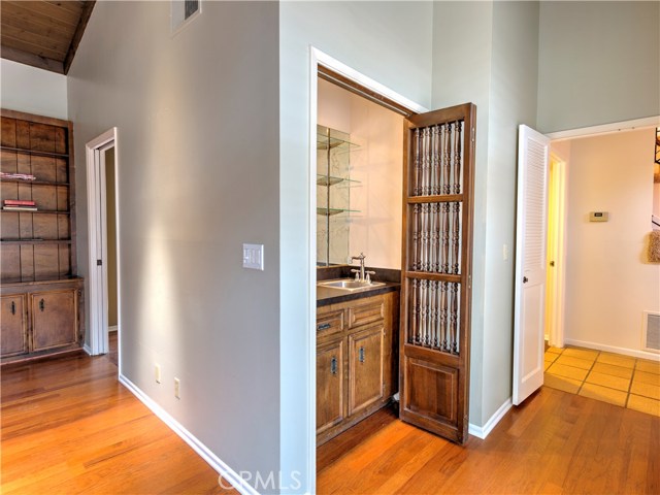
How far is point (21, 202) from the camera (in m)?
3.641
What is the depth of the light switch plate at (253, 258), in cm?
168.7
